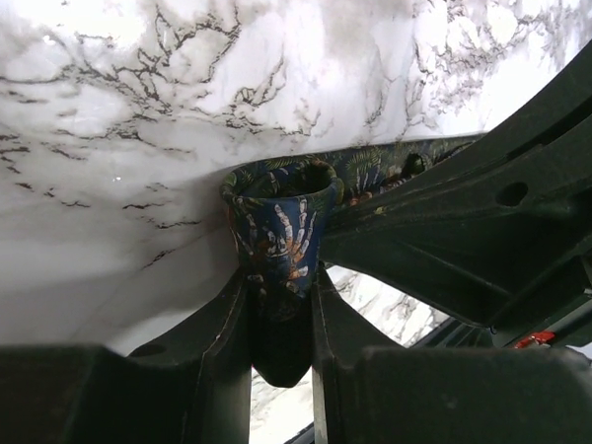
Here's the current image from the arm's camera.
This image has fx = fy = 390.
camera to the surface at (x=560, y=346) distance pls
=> 137mm.
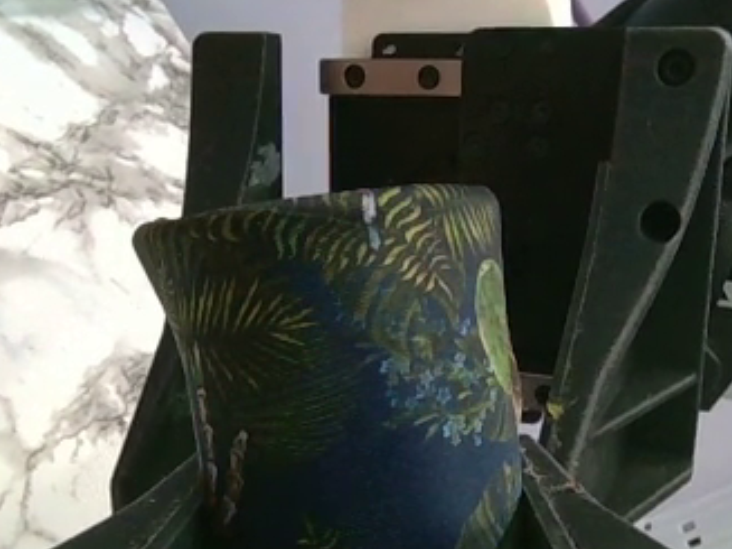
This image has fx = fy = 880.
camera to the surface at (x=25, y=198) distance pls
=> 505mm.
